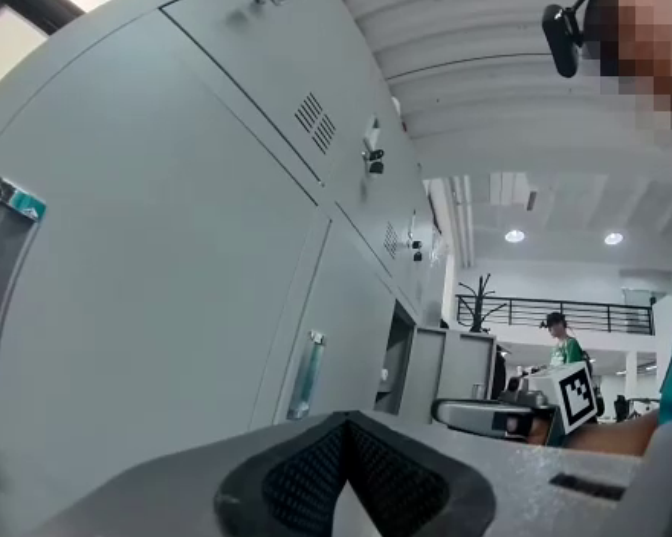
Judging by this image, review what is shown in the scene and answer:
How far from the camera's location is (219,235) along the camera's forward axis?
0.589ft

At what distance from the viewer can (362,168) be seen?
394mm

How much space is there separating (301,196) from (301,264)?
8.0cm

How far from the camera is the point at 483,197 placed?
440.4cm

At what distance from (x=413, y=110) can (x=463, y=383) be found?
1779mm

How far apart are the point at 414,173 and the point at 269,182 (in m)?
0.60

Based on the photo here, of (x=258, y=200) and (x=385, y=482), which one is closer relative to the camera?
(x=385, y=482)

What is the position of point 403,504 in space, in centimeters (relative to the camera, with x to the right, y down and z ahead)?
(2.3, 7.8, 5.2)

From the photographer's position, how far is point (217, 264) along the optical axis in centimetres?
17.8

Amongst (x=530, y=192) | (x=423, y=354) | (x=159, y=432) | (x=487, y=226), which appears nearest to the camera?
(x=159, y=432)

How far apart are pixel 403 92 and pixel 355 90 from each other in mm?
1436

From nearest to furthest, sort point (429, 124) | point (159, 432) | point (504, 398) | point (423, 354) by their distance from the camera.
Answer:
1. point (159, 432)
2. point (504, 398)
3. point (423, 354)
4. point (429, 124)

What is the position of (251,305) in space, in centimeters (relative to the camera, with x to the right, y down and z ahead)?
(-7.8, 3.3, 20.4)

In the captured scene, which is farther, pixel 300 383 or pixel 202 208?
pixel 300 383

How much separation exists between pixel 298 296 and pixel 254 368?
9.2 cm

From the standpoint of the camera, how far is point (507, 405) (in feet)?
0.61

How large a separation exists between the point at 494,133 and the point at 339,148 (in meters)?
1.65

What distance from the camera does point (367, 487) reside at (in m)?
0.07

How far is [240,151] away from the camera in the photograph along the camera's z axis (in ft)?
0.64

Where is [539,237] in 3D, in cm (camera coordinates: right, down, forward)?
(476.6, -88.7, 440.8)

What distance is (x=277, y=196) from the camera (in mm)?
233

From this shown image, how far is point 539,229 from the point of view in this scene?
13.973ft

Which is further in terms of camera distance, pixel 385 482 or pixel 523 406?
pixel 523 406
